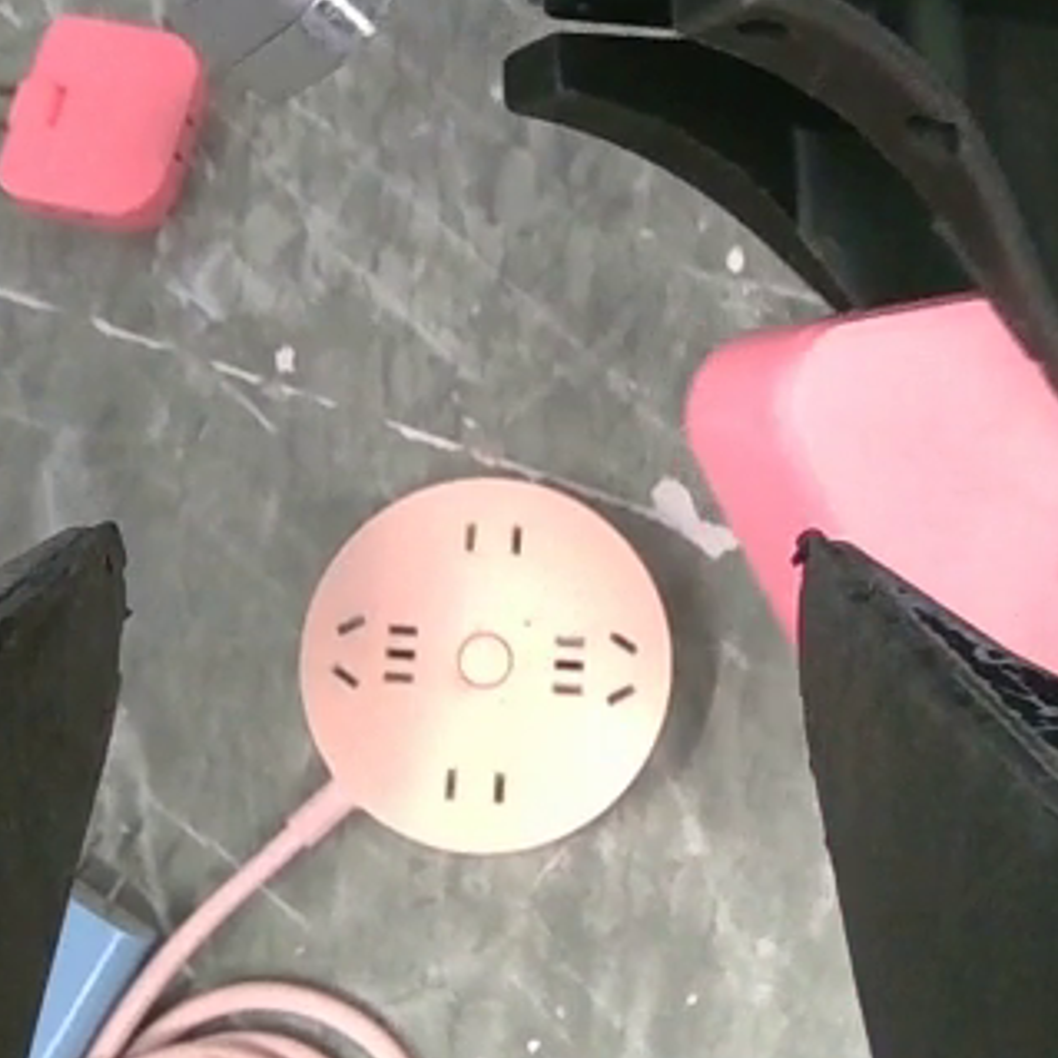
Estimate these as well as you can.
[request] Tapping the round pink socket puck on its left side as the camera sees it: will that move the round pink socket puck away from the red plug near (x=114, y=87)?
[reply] Yes
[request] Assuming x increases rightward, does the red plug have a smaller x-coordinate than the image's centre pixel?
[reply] Yes
